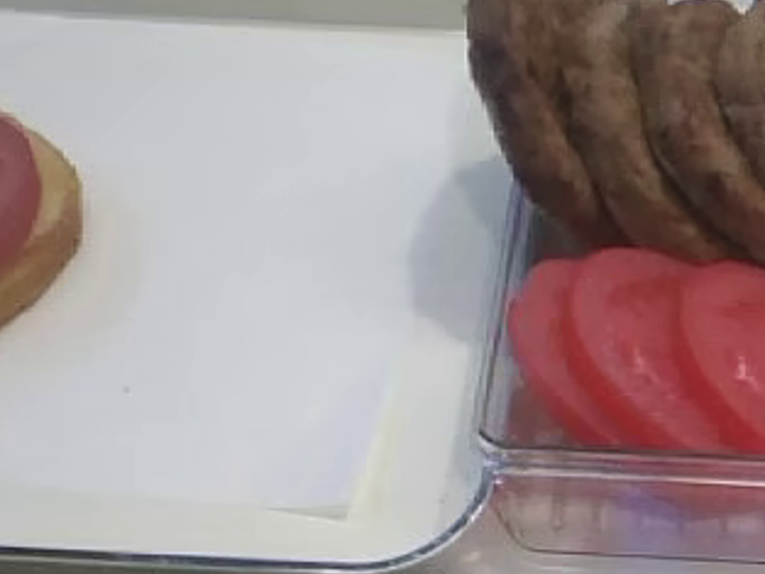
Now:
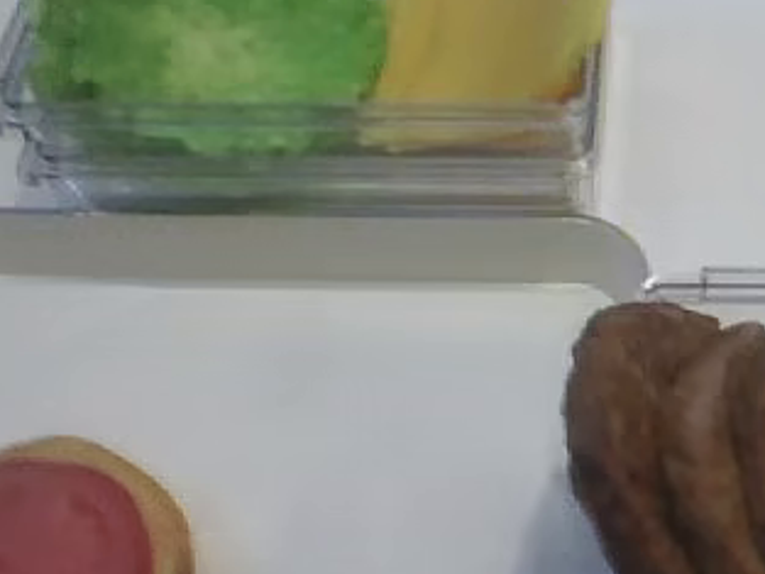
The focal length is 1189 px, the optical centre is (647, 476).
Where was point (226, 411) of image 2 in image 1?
[129, 111]
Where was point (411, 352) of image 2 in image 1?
[321, 76]
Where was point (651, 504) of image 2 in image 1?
[548, 100]
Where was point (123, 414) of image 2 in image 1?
[24, 109]
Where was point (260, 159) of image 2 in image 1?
out of view
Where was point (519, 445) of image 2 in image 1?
[423, 150]
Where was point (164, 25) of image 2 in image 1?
out of view
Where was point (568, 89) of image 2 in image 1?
out of view
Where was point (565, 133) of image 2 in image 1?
out of view
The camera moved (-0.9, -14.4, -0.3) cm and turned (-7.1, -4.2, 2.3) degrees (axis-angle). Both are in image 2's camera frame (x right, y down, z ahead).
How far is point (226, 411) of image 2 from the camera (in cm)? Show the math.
In image 1: (129, 111)
Lens distortion: small
Without the rotation = (129, 111) rotated by (7.1, 4.2, -2.3) degrees = (192, -24)
Disparity in y = -24 - 411 = -435 px
Pixels from centre = -24 - 476 = -500 px
Depth = (focal length × move down - pixels from centre × move ahead) / disparity = (1189 × (-14.4) - (-500) × (-0.3)) / (-435) = (-17121.6 - 150) / (-435) = -17271.6 / (-435) = 39.7 cm
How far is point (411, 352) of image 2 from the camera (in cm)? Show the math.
In image 1: (321, 76)
Lens distortion: small
Without the rotation = (321, 76) rotated by (7.1, 4.2, -2.3) degrees = (380, -74)
Disparity in y = -74 - 352 = -426 px
Pixels from centre = -74 - 476 = -550 px
Depth = (focal length × move down - pixels from centre × move ahead) / disparity = (1189 × (-14.4) - (-550) × (-0.3)) / (-426) = (-17121.6 - 165) / (-426) = -17286.6 / (-426) = 40.6 cm
